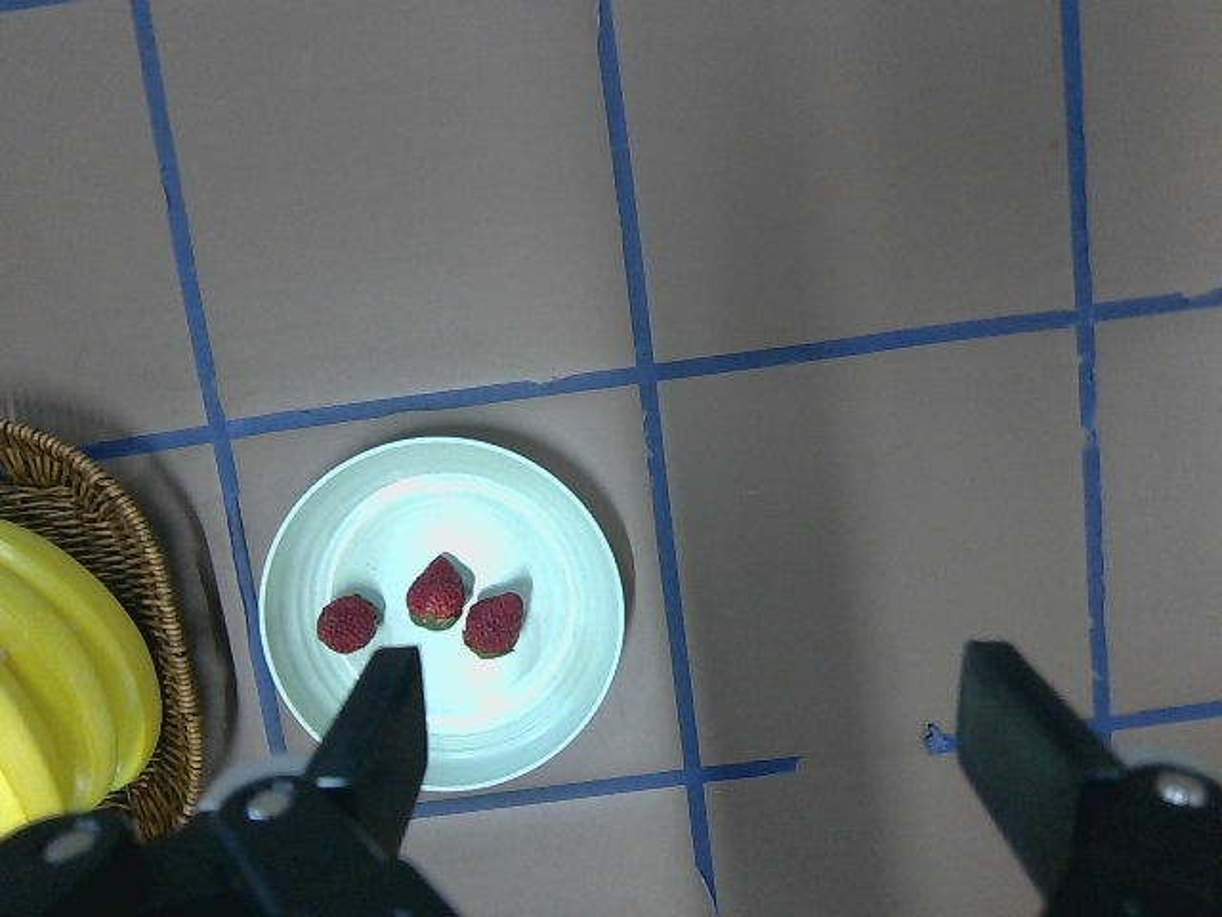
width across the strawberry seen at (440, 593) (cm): 3.1
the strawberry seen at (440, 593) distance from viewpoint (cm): 47.5
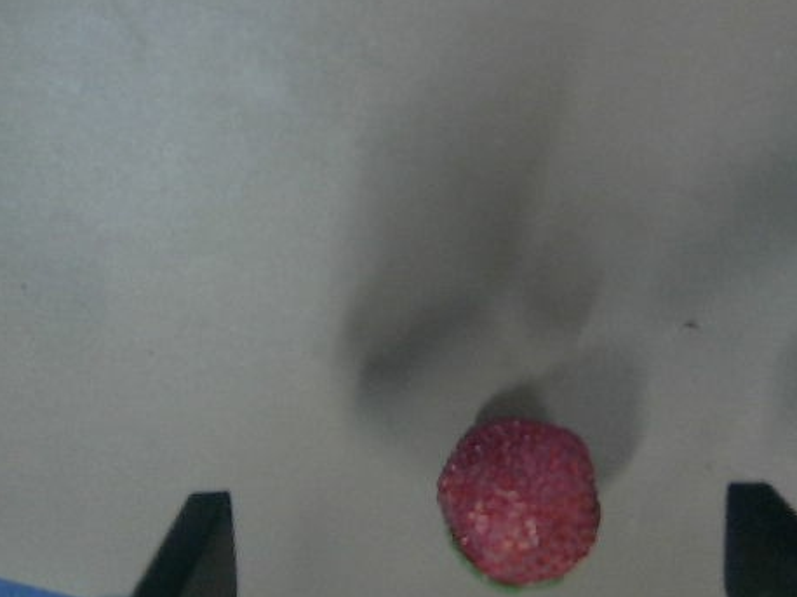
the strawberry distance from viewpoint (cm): 15.0
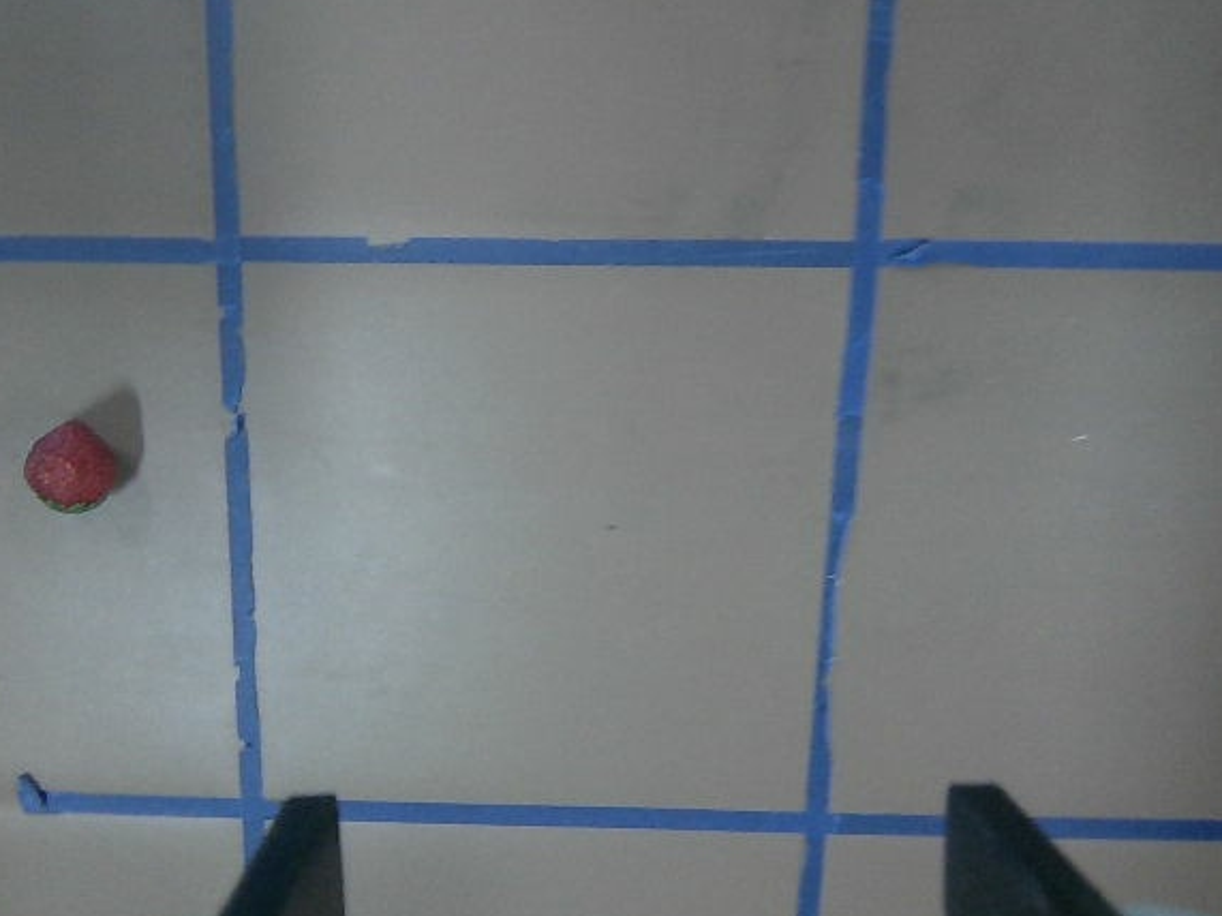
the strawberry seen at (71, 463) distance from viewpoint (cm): 37.5
